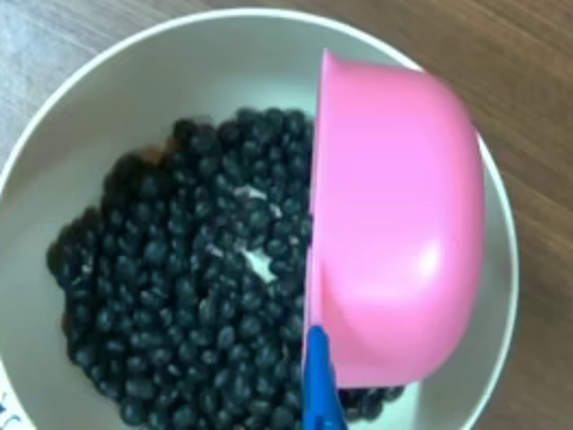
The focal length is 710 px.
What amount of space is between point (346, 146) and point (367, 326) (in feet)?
0.111

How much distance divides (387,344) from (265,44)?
0.145 metres

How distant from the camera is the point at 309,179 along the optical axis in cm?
27.4

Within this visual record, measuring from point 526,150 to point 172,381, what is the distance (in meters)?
0.190

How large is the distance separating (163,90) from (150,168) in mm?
32

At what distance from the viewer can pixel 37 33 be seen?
34.1 cm

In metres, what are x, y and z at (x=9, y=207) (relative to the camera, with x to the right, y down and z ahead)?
(-0.087, -0.002, 0.230)

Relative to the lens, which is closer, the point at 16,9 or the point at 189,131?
the point at 189,131

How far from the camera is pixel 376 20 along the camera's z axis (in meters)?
0.335

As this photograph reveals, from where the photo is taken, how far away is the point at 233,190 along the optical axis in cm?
27.7

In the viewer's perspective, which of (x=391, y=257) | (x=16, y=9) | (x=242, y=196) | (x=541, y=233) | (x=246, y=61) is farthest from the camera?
(x=16, y=9)

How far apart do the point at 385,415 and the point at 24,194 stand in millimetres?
147

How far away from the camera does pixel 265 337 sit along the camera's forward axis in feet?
0.870

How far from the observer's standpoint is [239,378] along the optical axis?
259mm

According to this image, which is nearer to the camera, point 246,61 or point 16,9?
point 246,61

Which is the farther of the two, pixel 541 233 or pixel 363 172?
pixel 541 233

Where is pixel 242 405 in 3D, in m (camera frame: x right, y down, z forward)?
(-0.016, 0.070, 0.259)

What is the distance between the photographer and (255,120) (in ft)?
0.919

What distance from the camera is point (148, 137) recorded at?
10.77 inches

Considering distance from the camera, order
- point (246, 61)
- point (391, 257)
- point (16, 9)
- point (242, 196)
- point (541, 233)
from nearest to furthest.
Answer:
1. point (391, 257)
2. point (246, 61)
3. point (242, 196)
4. point (541, 233)
5. point (16, 9)

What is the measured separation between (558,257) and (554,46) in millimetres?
101

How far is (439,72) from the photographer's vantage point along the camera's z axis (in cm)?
33.0

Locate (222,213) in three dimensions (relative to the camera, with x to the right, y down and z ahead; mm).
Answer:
(-24, 0, 274)
